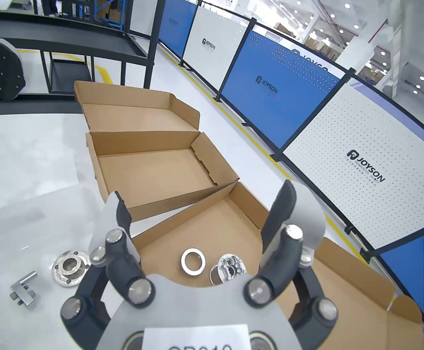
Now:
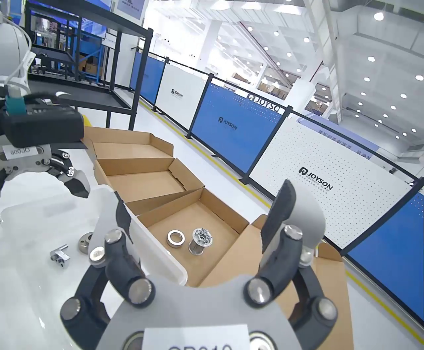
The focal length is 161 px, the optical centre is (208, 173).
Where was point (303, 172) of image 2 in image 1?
[352, 156]
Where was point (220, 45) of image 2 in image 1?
out of view
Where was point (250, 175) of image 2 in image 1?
[284, 152]
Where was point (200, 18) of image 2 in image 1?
out of view
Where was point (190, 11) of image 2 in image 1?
out of view
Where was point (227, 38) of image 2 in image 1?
out of view
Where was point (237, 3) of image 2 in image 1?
out of view
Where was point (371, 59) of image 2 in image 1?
out of view
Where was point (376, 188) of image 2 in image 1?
out of view
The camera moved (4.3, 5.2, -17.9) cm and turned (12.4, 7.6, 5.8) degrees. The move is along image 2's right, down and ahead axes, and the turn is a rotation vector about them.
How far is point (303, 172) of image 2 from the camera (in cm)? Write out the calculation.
Same point in image 1: (352, 156)
Lens distortion: too large to triangulate
Depth by eye ≈ 163.5 cm
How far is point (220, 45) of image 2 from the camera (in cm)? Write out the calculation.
Same point in image 1: out of view, so can't triangulate
Depth by eye ≈ 566.3 cm
